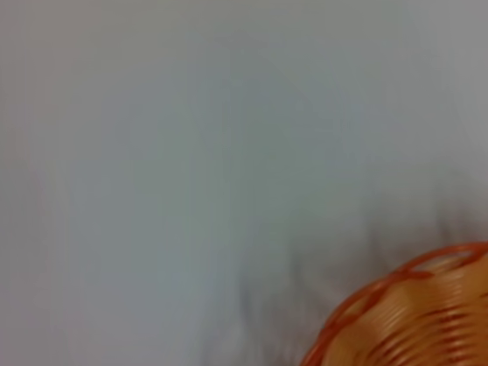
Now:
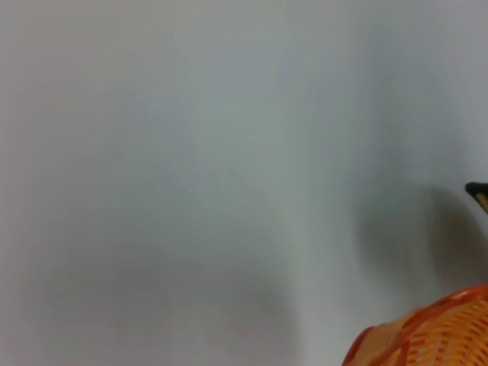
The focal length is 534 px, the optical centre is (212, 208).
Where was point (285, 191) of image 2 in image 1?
out of view
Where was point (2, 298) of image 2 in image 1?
[244, 238]
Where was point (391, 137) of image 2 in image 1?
out of view
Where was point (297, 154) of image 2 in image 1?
out of view
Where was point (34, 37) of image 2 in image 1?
out of view
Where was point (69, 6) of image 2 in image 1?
out of view
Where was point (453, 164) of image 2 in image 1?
out of view
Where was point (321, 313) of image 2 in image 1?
out of view
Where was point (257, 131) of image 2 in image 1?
out of view
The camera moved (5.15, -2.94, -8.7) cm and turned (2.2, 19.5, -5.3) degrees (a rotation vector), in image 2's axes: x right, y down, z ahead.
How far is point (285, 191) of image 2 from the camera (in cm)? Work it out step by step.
Same point in image 1: out of view, so can't triangulate
Depth by eye: about 30.9 cm
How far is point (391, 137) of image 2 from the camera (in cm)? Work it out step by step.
Same point in image 1: out of view, so can't triangulate
Depth by eye: about 32.4 cm
